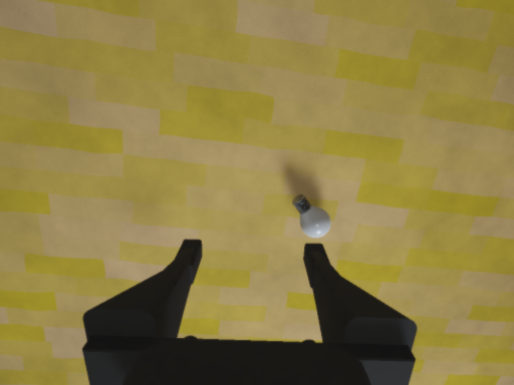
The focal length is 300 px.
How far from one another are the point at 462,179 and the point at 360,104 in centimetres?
11.8

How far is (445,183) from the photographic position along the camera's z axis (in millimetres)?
266

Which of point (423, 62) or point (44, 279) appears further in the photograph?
point (44, 279)

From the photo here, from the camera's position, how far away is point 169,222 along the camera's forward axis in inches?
10.33

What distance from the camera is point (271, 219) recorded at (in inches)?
10.55

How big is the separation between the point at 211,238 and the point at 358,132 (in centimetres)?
15.6

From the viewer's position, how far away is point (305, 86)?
231mm

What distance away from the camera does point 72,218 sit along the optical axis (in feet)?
0.837

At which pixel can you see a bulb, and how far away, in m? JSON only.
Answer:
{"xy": [311, 218], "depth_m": 0.245}

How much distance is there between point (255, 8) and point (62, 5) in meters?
0.131

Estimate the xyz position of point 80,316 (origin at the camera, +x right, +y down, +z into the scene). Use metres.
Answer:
(-0.170, 0.120, 0.290)

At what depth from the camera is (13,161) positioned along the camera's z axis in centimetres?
23.6

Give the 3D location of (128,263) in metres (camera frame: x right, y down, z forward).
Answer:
(-0.118, 0.066, 0.274)

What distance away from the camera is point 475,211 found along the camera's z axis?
0.278m

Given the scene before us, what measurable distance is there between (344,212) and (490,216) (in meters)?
0.141

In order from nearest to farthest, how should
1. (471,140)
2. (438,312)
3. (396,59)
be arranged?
1. (396,59)
2. (471,140)
3. (438,312)

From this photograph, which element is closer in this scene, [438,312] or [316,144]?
[316,144]

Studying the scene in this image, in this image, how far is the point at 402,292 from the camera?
30.5 centimetres
